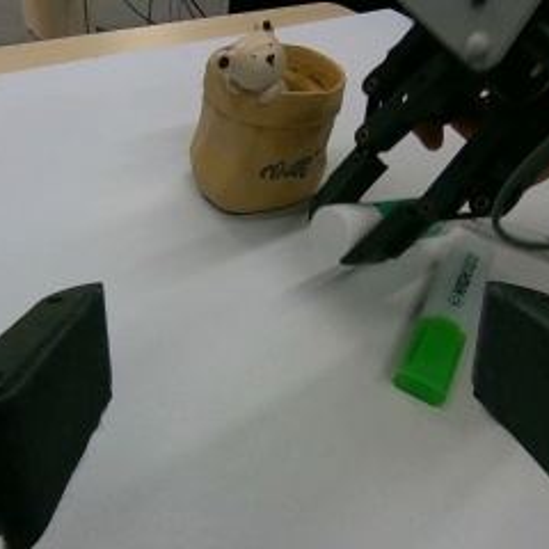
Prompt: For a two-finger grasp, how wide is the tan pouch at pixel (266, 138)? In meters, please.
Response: 0.073 m

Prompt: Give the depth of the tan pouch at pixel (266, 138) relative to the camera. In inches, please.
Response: 10.5 in

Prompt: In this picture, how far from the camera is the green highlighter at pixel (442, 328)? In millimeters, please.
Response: 241 mm

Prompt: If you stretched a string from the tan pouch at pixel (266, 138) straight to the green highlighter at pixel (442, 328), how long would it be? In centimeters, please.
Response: 13.3 cm

